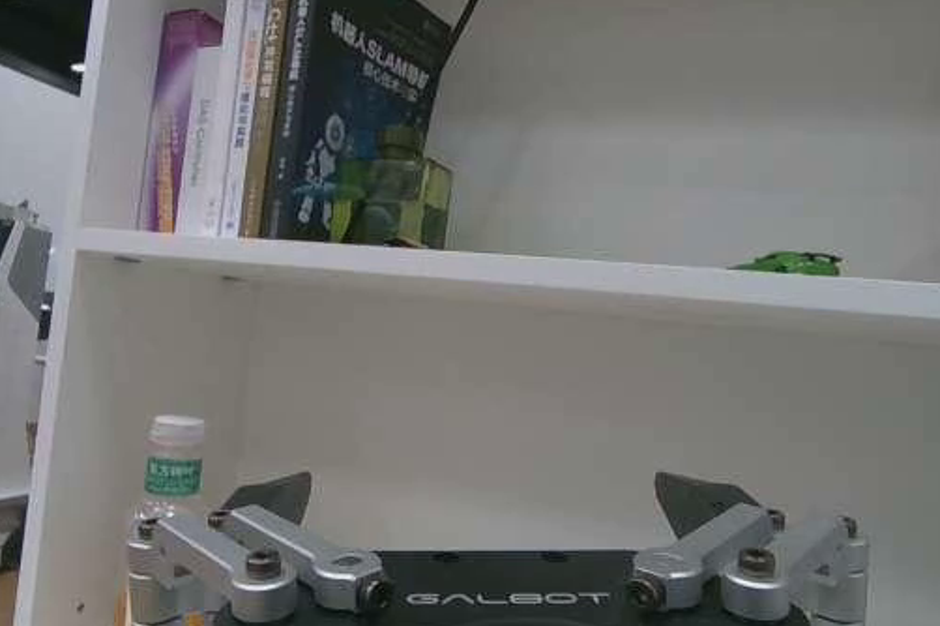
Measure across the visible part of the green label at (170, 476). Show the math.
Real size ≈ 3.9 cm
Edges: (147, 475), (200, 479)
Size in the image = √((200 − 147)² + (479 − 475)²) = 53 px
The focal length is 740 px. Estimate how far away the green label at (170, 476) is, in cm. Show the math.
Distance from the camera = focal length × real size ÷ size in the image = 740 × 3.9 ÷ 53 = 54.5 cm
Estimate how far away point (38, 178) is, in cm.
384.1
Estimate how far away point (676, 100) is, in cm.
65.3
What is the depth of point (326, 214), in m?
0.621
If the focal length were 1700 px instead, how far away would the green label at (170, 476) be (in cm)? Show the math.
Distance from the camera = focal length × real size ÷ size in the image = 1700 × 3.9 ÷ 53 = 125.1 cm
